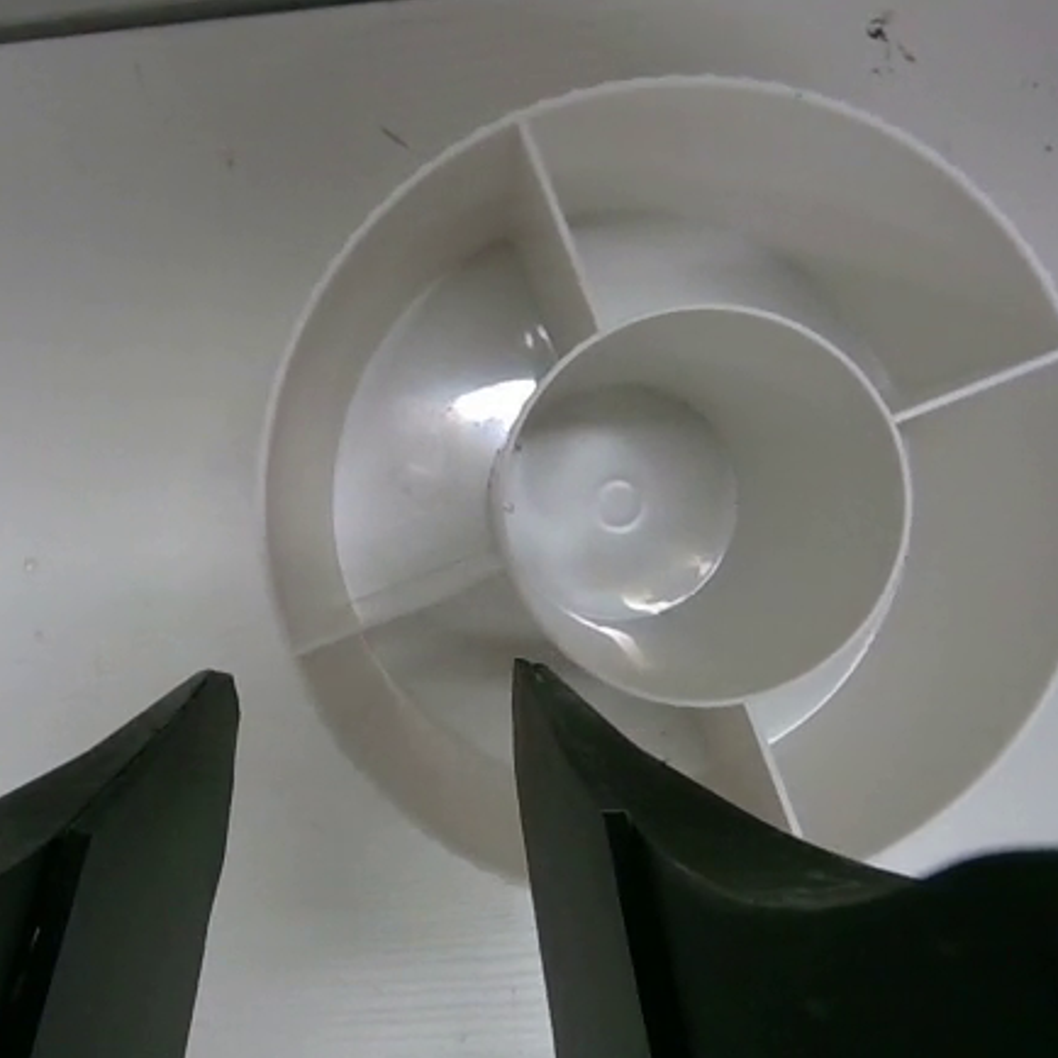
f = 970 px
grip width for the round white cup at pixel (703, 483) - 92 millimetres.
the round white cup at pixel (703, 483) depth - 244 millimetres.
